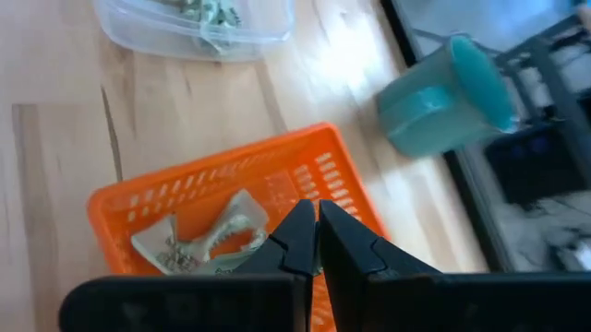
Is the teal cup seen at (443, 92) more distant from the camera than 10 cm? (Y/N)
Y
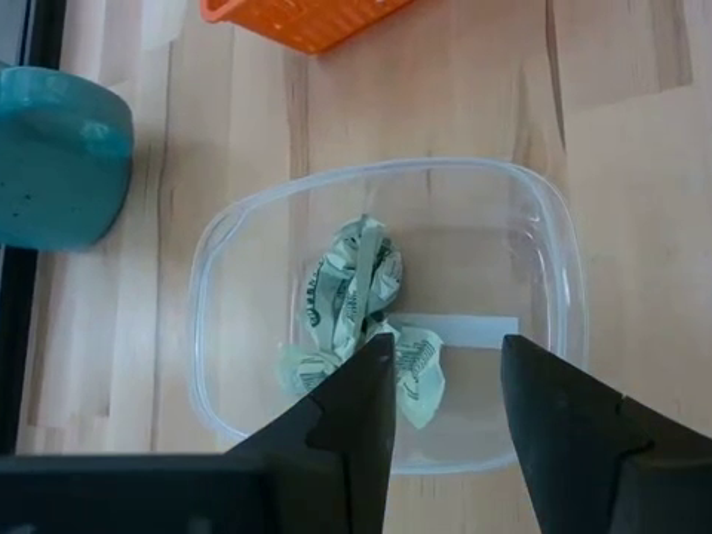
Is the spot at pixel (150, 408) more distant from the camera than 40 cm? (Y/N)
N
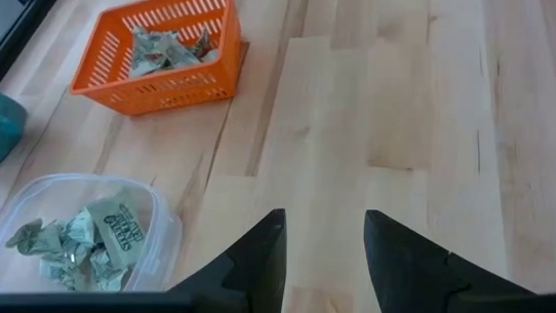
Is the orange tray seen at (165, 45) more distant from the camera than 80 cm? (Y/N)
N
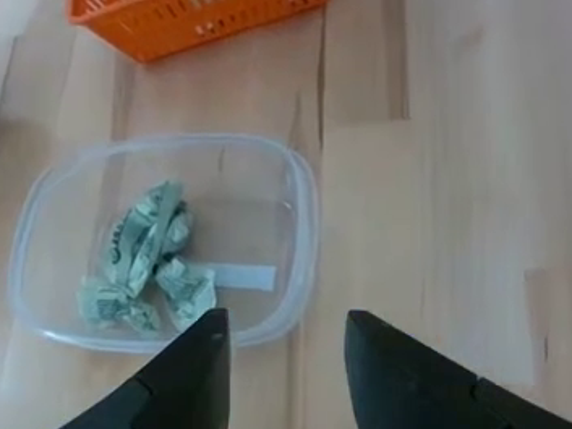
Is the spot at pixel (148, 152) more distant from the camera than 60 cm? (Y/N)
N
